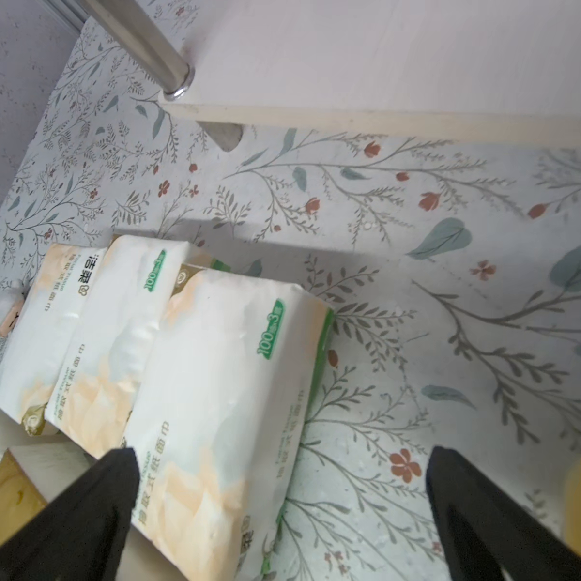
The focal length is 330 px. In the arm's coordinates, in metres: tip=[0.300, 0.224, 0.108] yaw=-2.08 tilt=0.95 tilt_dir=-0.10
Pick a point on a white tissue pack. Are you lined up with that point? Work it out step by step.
White tissue pack: pixel (232, 374)
Going straight down, the gripper lands at: (372, 450)
Error right in the image: about -0.050 m
Error up in the image: about 0.033 m
Image right, in the arm's axes = (cos(yaw), sin(yaw)) = (cos(-2.08), sin(-2.08)) = (-0.487, -0.873)
Image up, in the arm's axes = (-sin(yaw), cos(yaw)) = (0.873, -0.487)
Move = error right * image right + error up * image up = -0.050 * (-0.487, -0.873) + 0.033 * (0.873, -0.487) = (0.053, 0.028) m
Goal = tip + move = (0.300, 0.224) + (0.053, 0.028) = (0.353, 0.252) m
Length of the move = sqrt(0.053^2 + 0.028^2) = 0.060 m
Lined up (within 0.02 m)? 0.060 >= 0.02, so no
